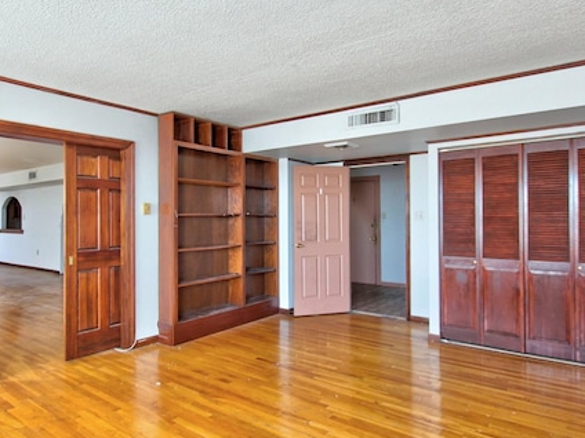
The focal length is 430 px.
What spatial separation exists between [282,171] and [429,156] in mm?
2036

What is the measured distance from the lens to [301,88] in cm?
381

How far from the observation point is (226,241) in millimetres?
5500

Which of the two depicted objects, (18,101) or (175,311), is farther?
(175,311)

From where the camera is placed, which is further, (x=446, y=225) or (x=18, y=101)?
(x=446, y=225)

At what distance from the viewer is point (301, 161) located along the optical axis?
6.22 m

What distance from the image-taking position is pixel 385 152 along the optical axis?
219 inches

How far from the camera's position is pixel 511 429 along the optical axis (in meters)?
2.78

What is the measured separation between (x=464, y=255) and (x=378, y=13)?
2.95 meters

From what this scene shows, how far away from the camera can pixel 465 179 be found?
4.60 meters

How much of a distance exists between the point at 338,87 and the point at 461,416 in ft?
8.88

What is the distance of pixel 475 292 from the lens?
15.0 feet

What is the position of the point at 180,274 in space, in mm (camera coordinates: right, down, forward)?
(-1309, 648, 4844)

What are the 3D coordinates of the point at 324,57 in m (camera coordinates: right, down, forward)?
(0.22, -1.16, 3.10)

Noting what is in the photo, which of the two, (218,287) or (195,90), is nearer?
(195,90)

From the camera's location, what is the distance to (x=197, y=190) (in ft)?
16.9

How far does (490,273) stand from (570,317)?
738 mm

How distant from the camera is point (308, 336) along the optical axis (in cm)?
481

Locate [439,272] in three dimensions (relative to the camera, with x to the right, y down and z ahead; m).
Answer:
(1.58, 0.58, 4.79)

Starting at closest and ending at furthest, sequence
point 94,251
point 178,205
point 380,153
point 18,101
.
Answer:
point 18,101 → point 94,251 → point 178,205 → point 380,153

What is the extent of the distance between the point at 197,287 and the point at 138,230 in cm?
114

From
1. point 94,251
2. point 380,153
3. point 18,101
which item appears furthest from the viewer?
point 380,153

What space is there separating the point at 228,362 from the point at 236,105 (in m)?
2.52
